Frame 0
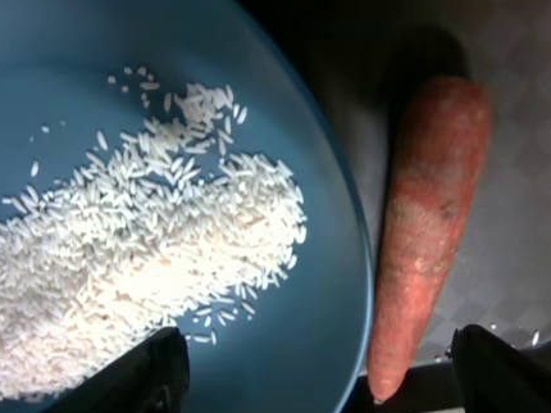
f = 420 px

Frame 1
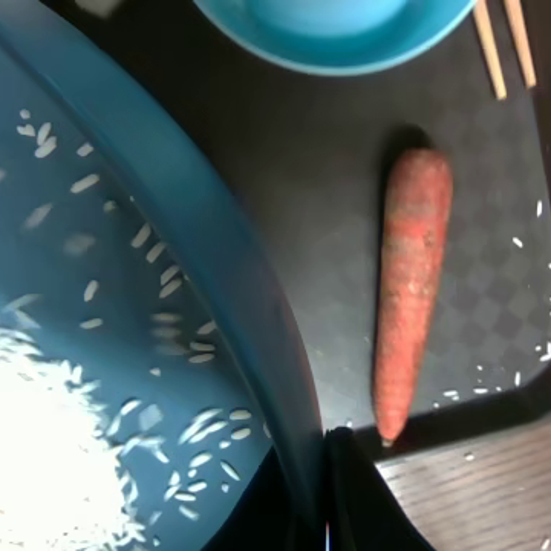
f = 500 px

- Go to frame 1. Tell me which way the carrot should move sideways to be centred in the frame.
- left
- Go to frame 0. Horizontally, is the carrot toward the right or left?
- right
